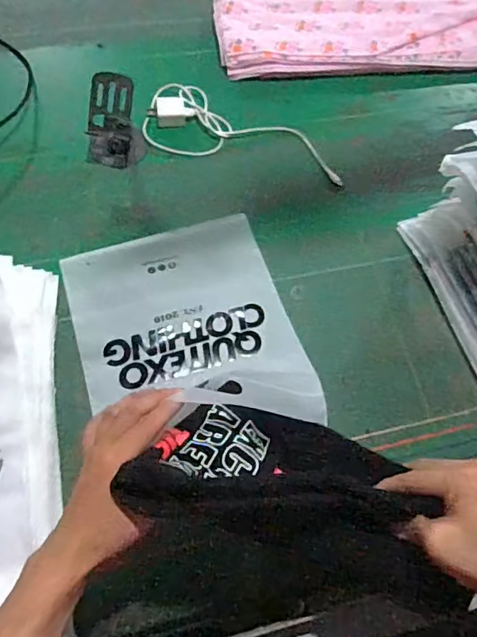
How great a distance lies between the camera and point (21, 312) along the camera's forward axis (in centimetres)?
57.3

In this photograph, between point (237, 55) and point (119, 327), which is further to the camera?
point (237, 55)

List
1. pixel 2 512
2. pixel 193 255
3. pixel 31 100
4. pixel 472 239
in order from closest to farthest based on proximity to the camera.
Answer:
pixel 2 512 → pixel 472 239 → pixel 193 255 → pixel 31 100

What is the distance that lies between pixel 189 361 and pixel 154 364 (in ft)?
0.134

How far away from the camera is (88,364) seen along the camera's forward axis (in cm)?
60.9

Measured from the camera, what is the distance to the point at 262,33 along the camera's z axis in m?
0.838

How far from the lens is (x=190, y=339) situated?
24.83 inches

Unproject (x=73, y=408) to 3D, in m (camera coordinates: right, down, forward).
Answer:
(-0.182, 0.098, 0.579)

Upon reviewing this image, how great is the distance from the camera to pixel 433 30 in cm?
86.9

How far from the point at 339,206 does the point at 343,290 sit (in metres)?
0.133

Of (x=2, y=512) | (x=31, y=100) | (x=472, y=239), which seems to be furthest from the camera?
(x=31, y=100)

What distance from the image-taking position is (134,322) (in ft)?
2.087

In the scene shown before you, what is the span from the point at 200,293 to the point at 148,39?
0.512 metres

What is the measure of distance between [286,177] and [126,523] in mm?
531

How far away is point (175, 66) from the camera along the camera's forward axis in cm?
87.3

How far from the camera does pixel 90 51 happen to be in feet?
2.793

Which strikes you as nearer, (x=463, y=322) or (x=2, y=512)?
(x=2, y=512)

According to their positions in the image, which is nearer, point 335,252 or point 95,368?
point 95,368

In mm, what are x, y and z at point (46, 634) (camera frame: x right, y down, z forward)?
(-137, 226, 382)

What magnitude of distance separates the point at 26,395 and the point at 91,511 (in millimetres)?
191

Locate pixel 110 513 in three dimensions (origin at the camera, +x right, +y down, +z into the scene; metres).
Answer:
(-0.100, 0.152, 0.414)

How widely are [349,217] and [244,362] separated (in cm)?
27.1

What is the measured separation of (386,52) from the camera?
33.20 inches
